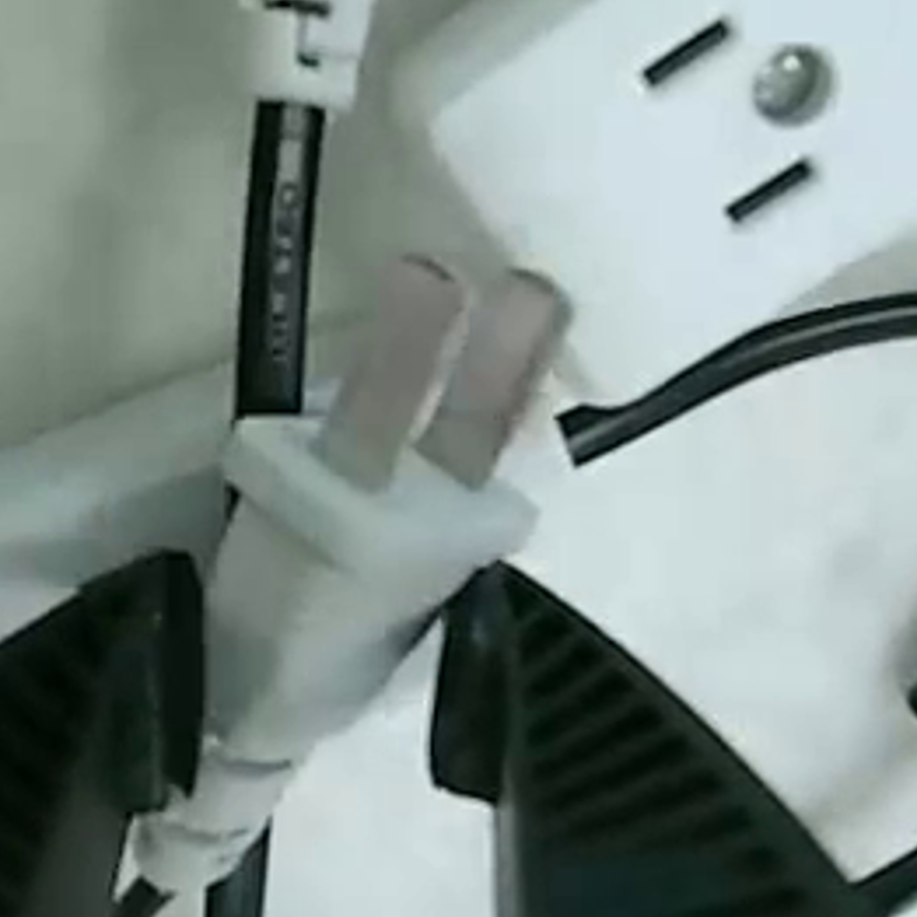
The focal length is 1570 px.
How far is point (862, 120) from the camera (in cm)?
11.3
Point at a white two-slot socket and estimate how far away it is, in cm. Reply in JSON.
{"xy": [852, 8], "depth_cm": 11.0}
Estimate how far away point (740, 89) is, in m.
0.112
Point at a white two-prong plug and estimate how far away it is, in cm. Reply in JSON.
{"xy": [362, 526], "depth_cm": 11.4}
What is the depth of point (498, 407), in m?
0.116
